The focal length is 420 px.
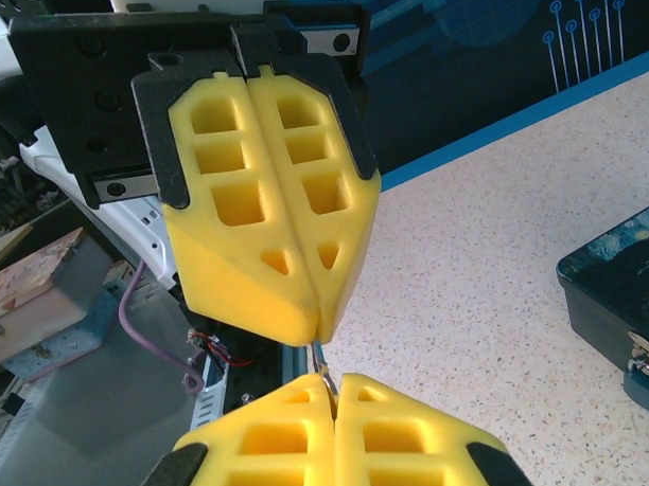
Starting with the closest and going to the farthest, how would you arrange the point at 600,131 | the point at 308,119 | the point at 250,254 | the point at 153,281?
the point at 250,254 → the point at 308,119 → the point at 600,131 → the point at 153,281

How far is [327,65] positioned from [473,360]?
34.5 centimetres

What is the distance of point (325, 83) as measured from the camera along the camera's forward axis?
0.107 meters

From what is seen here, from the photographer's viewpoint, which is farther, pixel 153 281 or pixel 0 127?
pixel 153 281

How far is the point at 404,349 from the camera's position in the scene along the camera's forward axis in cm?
42.9

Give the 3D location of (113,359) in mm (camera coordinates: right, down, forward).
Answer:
(-345, 191, 678)

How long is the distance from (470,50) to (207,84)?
0.686 metres

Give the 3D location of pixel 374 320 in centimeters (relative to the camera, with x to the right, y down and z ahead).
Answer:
(5.8, 9.0, 47.9)

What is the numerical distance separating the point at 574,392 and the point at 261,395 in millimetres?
301

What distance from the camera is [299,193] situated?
93 millimetres

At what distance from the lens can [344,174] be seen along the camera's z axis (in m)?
0.097

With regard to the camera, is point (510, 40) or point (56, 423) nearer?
point (56, 423)

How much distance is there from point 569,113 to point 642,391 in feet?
1.578

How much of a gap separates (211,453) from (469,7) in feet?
2.417

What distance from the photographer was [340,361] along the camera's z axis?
45.4 centimetres

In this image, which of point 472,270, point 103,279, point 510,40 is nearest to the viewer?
point 472,270

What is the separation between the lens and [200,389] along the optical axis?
1.703 ft

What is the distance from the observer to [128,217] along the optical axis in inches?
16.51

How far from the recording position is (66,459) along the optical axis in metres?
0.541

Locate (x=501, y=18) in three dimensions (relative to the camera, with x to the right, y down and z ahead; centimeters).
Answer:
(27.8, -35.4, 64.4)

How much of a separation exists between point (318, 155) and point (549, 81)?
758 mm

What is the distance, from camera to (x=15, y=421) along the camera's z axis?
66.8 centimetres

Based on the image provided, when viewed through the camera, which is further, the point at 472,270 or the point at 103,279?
the point at 103,279
